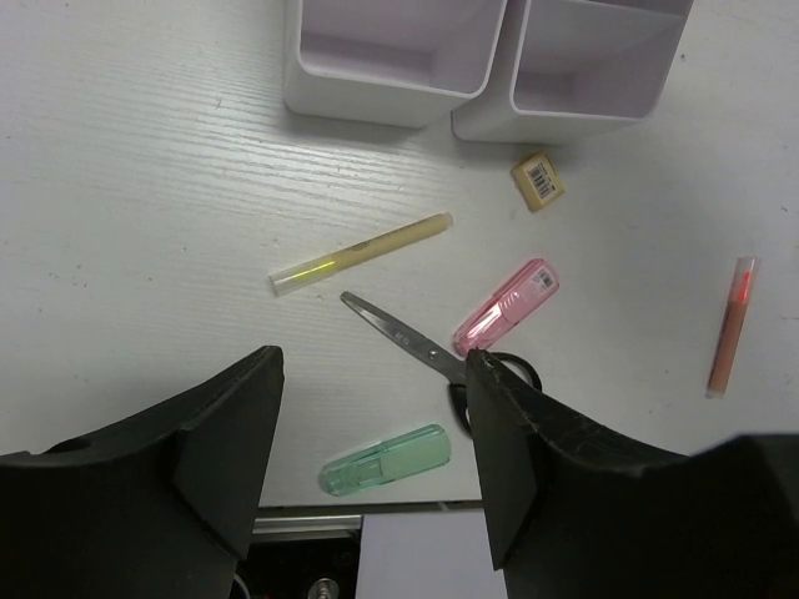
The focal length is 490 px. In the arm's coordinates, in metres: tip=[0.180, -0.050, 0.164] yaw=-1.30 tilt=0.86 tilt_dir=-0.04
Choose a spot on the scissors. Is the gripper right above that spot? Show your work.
Scissors: pixel (397, 331)
Going straight down, the gripper lands at: (296, 313)
Error right in the picture ≈ 0.064 m
Error up in the picture ≈ -0.014 m
Picture right, in the arm's axes = (cos(yaw), sin(yaw)) = (cos(-1.30), sin(-1.30)) = (0.267, -0.964)
Picture up, in the arm's axes = (-sin(yaw), cos(yaw)) = (0.964, 0.267)
Move = error right · picture right + error up · picture up = 0.064 · (0.267, -0.964) + (-0.014) · (0.964, 0.267) = (0.004, -0.065) m
Goal = tip + move = (0.180, -0.050) + (0.004, -0.065) = (0.184, -0.115) m
Length of the move = √(0.004² + (-0.065)²) = 0.065 m
Lined up (within 0.02 m)? 0.065 ≥ 0.02, so no
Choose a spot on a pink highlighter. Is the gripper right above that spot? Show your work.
Pink highlighter: pixel (533, 283)
Going straight down, the gripper lands at: (296, 313)
Error right in the picture ≈ 0.157 m
Error up in the picture ≈ 0.017 m
Picture right, in the arm's axes = (cos(yaw), sin(yaw)) = (cos(-1.30), sin(-1.30)) = (0.267, -0.964)
Picture up, in the arm's axes = (-sin(yaw), cos(yaw)) = (0.964, 0.267)
Move = error right · picture right + error up · picture up = 0.157 · (0.267, -0.964) + 0.017 · (0.964, 0.267) = (0.058, -0.147) m
Goal = tip + move = (0.180, -0.050) + (0.058, -0.147) = (0.238, -0.197) m
Length of the move = √(0.058² + (-0.147)²) = 0.158 m
Lined up (within 0.02 m)? 0.158 ≥ 0.02, so no
